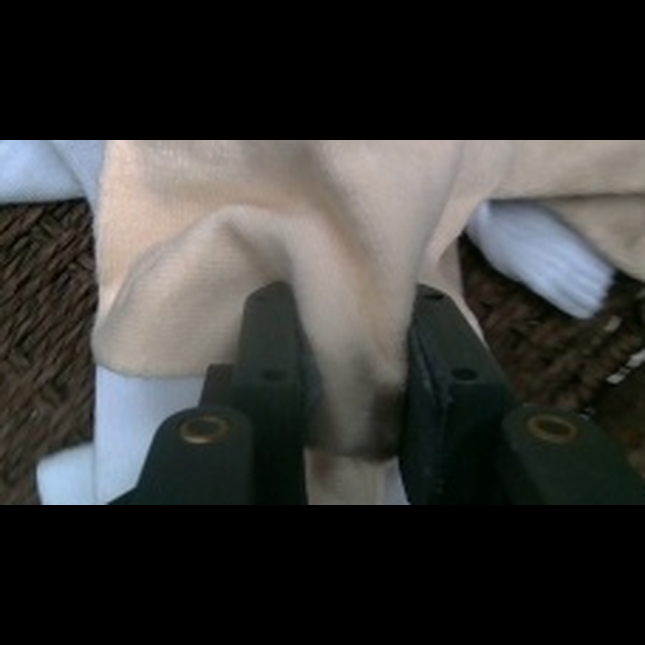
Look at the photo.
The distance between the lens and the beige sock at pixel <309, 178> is 8.9 cm.
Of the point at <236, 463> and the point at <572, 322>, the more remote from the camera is the point at <572, 322>.
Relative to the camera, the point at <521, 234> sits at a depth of 16.3 cm.
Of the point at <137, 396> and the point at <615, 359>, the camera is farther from the point at <615, 359>.
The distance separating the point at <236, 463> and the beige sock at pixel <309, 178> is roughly 4.4 cm.
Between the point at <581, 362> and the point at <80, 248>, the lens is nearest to the point at <80, 248>.
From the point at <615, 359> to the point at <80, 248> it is 14.9 cm.
